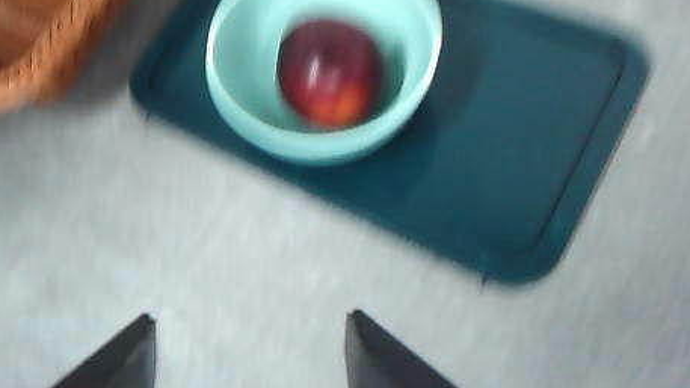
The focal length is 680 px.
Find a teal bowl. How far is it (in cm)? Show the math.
Pixel: (245, 97)
Edge pixels: (216, 10), (427, 87)
Span in the image = sqrt((427 - 216)^2 + (87 - 10)^2) = 225 px
Real span ≈ 12.0 cm
Depth = focal length * real span / span in the image = 680 * 12.0 / 225 = 36.3 cm
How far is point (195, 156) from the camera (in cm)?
40.6
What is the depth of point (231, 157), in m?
0.399
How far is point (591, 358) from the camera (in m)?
0.323
